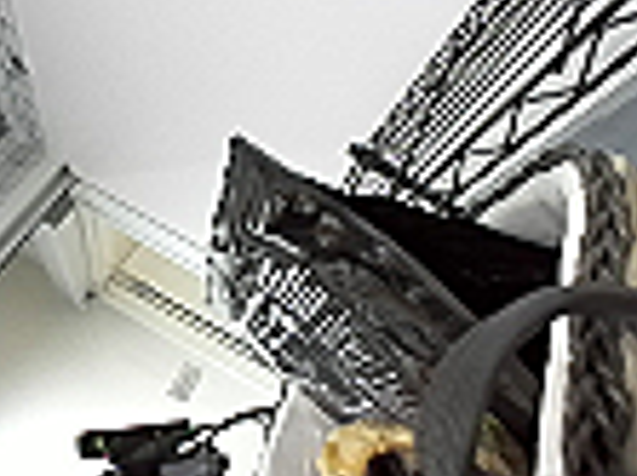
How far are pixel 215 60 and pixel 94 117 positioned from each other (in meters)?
0.487

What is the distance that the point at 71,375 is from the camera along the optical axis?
7.878ft

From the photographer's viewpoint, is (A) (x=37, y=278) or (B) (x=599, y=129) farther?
(A) (x=37, y=278)

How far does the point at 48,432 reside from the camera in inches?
90.63

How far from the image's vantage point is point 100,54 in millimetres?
1031

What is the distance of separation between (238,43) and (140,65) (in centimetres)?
26.8

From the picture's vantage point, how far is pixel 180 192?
52.79 inches

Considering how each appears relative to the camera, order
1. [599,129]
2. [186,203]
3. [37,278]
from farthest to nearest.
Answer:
1. [37,278]
2. [186,203]
3. [599,129]

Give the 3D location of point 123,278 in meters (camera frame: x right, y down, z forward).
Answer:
(-0.962, 0.199, 2.515)

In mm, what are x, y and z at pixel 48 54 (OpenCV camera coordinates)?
(-587, -401, 1107)

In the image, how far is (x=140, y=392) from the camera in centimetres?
245.0

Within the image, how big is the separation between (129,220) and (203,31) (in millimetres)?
894

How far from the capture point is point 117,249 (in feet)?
7.753

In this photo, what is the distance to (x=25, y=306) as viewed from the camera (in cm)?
245.3

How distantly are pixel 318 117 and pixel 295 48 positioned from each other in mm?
139

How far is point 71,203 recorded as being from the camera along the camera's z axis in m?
1.635

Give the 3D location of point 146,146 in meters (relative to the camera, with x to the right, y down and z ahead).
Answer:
(-0.417, -0.223, 1.230)

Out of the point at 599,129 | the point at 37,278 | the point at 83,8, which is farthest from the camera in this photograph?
the point at 37,278

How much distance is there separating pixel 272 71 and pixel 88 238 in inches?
56.47

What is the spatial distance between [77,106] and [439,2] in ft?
3.069

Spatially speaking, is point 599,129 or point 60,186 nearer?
point 599,129

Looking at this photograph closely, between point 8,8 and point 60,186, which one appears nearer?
point 8,8

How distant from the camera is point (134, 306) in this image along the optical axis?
2495 millimetres
